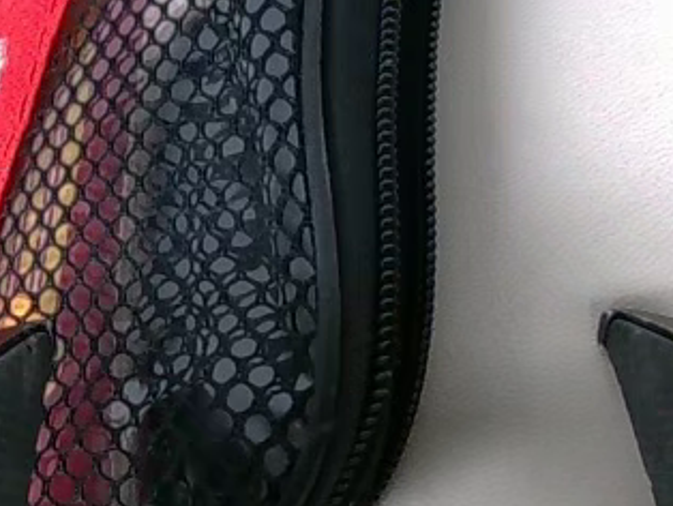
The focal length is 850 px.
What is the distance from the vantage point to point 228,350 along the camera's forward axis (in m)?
0.11

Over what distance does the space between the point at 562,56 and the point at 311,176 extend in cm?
4.0

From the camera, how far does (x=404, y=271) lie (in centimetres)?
10.9

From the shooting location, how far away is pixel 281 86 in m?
0.11

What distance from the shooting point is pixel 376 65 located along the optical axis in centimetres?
11.2

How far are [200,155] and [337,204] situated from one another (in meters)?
0.03

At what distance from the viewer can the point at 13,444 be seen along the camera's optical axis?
8.5 cm

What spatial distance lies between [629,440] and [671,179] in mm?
33

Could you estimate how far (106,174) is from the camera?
4.94 inches

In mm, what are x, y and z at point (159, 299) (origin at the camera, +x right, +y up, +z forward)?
(-24, -6, 114)

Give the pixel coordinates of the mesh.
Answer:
(78, 209)

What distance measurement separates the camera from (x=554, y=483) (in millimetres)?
106

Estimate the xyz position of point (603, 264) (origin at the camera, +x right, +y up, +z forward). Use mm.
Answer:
(33, -2, 111)

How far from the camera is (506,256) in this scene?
0.380ft

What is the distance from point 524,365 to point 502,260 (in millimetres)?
14

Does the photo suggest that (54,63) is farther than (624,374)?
Yes
